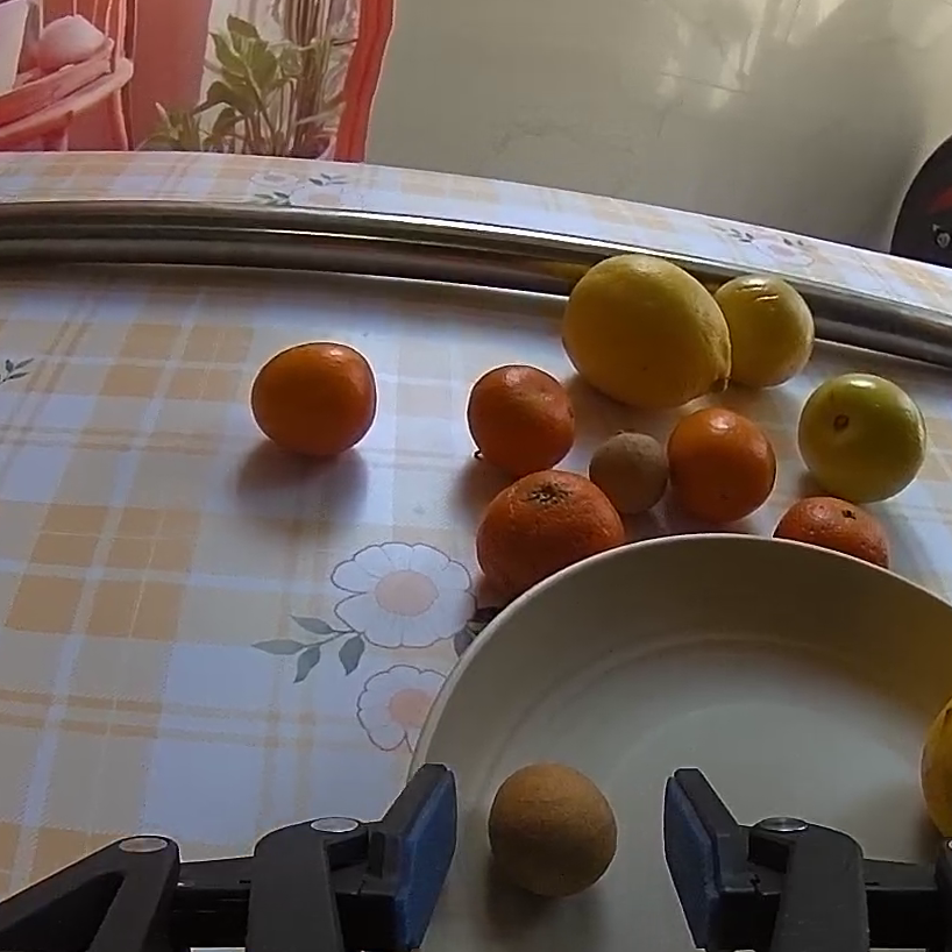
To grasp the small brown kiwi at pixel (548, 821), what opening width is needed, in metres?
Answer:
0.025 metres
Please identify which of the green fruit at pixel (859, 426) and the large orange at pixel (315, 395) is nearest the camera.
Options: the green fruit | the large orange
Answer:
the large orange
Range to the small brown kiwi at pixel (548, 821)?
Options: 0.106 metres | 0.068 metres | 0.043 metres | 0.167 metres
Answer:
0.167 metres
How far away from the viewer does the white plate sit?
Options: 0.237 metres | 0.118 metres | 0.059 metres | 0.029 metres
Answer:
0.237 metres
